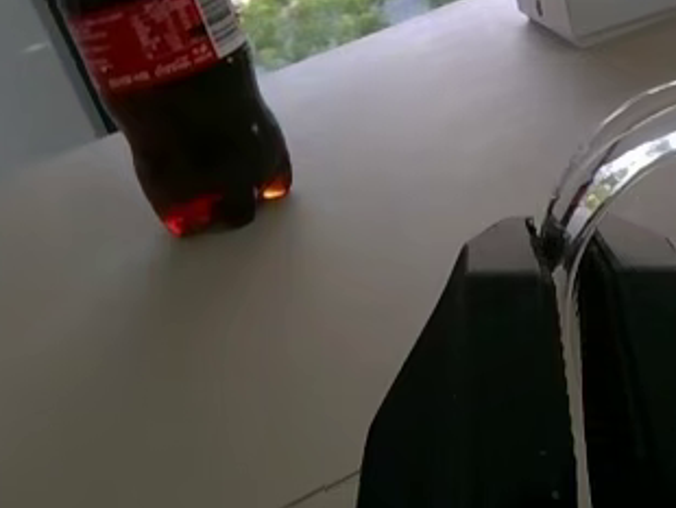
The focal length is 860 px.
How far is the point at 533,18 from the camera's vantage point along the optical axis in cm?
46.2

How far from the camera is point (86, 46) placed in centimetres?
31.7

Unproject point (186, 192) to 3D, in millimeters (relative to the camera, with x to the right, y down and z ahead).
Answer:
(-57, -24, 341)

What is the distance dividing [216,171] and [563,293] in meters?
0.266

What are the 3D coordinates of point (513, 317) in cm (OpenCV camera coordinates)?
(1.5, 0.5, 7.2)

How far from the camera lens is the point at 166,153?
333 mm

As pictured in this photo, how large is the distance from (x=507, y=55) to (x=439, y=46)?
63 millimetres

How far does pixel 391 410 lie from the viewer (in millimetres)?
71

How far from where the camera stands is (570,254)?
0.084 metres

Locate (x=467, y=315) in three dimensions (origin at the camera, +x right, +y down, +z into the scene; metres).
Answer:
(0.011, 0.005, 0.073)

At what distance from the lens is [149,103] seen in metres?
0.322

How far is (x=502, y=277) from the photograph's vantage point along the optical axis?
0.252ft

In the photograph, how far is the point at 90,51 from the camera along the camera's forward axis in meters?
0.317

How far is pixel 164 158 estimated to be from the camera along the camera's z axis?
334 millimetres
